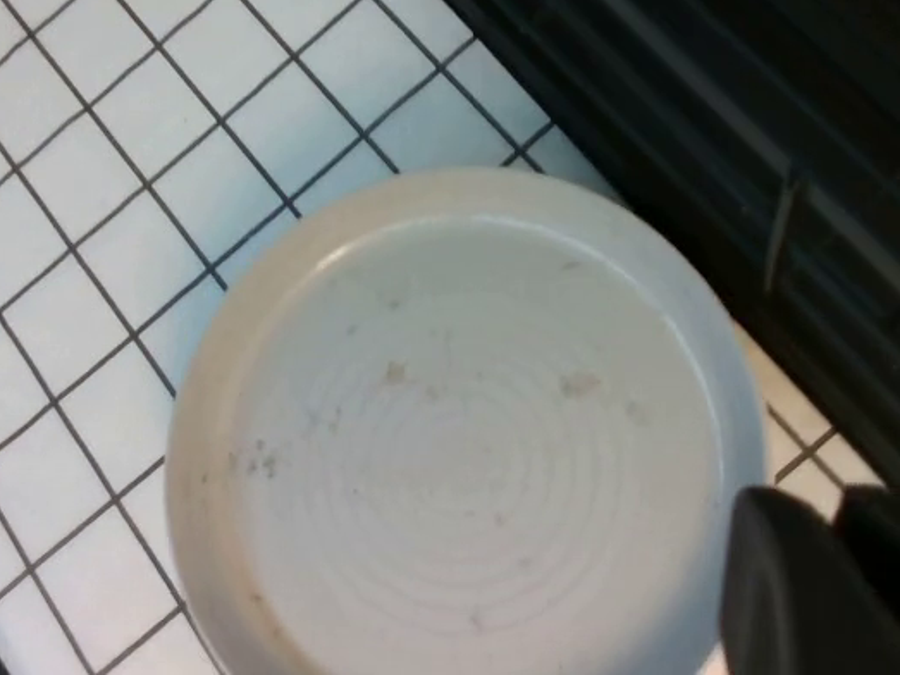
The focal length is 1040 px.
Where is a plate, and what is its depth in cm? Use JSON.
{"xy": [458, 417], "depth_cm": 36.3}
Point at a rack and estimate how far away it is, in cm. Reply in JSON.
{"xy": [715, 19], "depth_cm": 39.0}
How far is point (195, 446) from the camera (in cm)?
37.0
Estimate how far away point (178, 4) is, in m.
0.465
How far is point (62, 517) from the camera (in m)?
0.412
